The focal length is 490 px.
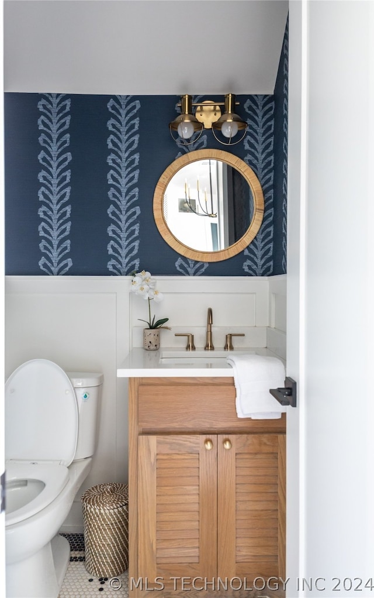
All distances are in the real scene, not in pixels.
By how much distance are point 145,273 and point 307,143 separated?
1.42 meters

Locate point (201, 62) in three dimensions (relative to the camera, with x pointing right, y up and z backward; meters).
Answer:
(0.07, 1.14, -2.35)

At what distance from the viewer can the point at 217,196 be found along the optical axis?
251 cm

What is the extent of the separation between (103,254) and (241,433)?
3.90ft

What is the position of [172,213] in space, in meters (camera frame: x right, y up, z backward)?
(-0.07, 0.44, -2.51)

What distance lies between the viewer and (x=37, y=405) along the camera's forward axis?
2168 millimetres

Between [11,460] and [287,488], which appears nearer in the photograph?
[287,488]

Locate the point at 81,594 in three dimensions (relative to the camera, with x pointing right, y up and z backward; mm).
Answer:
(-429, -1202, -1982)

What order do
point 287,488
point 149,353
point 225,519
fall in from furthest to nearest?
point 149,353
point 225,519
point 287,488

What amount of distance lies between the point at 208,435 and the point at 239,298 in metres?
0.88

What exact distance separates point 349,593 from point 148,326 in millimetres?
1778

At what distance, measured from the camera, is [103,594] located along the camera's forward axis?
1.99 meters

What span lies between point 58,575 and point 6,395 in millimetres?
787

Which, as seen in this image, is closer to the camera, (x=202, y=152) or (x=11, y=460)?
(x=11, y=460)

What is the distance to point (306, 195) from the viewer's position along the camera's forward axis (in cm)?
109

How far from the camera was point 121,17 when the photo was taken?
218cm

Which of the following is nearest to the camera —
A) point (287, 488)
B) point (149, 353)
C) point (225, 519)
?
point (287, 488)

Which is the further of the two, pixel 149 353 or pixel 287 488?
pixel 149 353

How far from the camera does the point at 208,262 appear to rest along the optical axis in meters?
2.54

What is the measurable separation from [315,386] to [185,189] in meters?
1.70

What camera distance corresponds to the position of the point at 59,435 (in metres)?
2.16

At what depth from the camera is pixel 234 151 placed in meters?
2.53

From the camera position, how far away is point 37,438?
216 centimetres
